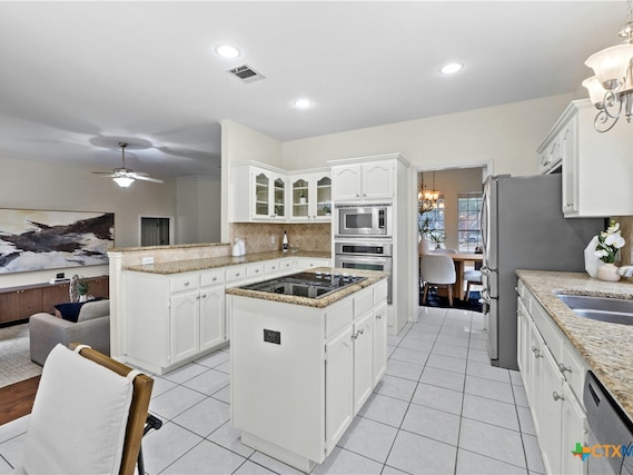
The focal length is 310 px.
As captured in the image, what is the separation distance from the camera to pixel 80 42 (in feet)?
7.39

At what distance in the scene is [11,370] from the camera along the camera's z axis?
9.40 feet

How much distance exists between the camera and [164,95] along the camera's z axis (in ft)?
10.5

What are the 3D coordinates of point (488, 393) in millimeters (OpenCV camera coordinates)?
(1356, 1227, 2445)

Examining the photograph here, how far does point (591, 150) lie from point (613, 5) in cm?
90

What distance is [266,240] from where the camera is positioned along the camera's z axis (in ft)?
15.8

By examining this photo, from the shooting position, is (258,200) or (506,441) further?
(258,200)

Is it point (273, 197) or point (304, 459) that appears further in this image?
point (273, 197)

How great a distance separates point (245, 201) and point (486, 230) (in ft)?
9.14

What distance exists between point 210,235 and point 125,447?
24.6ft

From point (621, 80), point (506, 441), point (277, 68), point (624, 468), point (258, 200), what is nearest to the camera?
point (624, 468)

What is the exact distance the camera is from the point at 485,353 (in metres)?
3.19

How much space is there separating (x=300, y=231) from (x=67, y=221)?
14.9 feet

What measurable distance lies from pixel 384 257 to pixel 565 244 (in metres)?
1.69

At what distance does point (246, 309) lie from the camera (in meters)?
1.76

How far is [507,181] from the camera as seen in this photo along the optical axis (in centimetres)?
278

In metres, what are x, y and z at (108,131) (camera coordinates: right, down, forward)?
(-2.95, -1.50, 4.29)

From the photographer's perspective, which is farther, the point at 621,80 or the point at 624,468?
the point at 621,80

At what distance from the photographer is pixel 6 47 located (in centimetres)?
227

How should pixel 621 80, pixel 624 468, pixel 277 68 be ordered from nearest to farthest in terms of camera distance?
pixel 624 468 → pixel 621 80 → pixel 277 68

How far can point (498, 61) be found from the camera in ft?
8.77

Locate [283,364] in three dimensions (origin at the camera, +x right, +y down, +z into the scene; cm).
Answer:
(-18, 69, 167)

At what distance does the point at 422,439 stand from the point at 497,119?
11.5 feet
